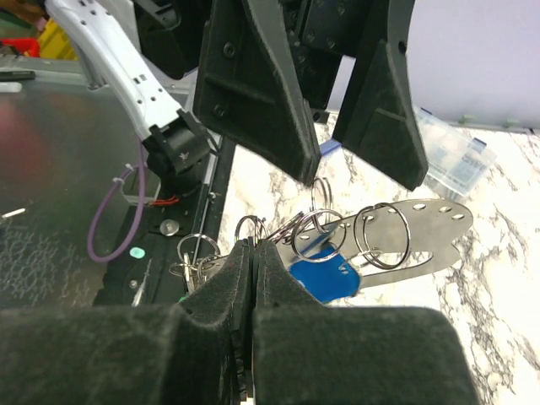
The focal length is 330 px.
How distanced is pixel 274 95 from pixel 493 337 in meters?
0.51

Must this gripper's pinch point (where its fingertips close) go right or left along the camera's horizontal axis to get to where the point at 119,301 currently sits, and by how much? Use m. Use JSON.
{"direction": "left", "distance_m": 0.210}

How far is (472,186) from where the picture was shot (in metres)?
0.57

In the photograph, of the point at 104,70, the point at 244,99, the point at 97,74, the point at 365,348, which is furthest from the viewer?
the point at 97,74

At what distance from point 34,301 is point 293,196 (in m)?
0.42

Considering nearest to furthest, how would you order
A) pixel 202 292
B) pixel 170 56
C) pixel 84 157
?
pixel 202 292
pixel 170 56
pixel 84 157

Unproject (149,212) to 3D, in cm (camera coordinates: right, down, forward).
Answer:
(-20.3, 1.2, 54.6)

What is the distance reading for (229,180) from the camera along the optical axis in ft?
1.97

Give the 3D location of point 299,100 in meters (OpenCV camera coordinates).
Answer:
(0.011, -0.042, 0.133)

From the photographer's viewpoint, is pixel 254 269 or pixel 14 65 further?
pixel 14 65

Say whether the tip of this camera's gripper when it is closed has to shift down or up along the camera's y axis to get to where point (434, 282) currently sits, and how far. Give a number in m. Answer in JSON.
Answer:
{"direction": "down", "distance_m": 0.100}

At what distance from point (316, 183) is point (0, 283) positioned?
51.3 centimetres

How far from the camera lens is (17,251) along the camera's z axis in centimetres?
49.9

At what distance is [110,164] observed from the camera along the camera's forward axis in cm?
60.3

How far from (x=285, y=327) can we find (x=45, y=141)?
754 millimetres

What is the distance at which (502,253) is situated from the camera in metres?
0.54

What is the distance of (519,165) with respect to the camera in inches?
25.93

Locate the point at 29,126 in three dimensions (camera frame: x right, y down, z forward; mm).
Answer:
(-484, -155, 649)

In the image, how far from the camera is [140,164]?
1.816 feet

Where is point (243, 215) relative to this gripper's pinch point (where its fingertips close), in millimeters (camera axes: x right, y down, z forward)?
(-43, -2, 409)

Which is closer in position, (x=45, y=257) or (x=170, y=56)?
(x=170, y=56)

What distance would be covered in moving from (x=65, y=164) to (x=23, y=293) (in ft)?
0.79

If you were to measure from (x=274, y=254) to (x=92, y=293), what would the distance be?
0.45 m

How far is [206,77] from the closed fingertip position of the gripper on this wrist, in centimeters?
8.8

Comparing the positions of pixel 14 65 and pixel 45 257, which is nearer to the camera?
pixel 45 257

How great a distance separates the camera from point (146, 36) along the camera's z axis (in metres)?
0.28

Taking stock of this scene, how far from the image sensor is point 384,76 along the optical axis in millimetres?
175
